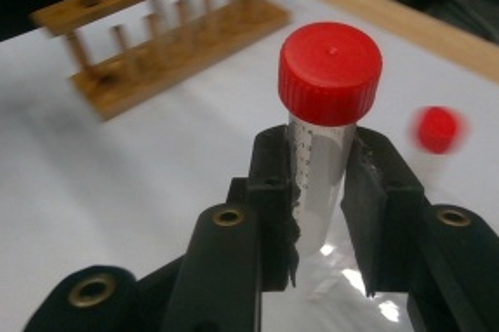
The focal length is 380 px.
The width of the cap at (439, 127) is 18 millimetres.
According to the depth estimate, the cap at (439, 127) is 162 millimetres from the camera.
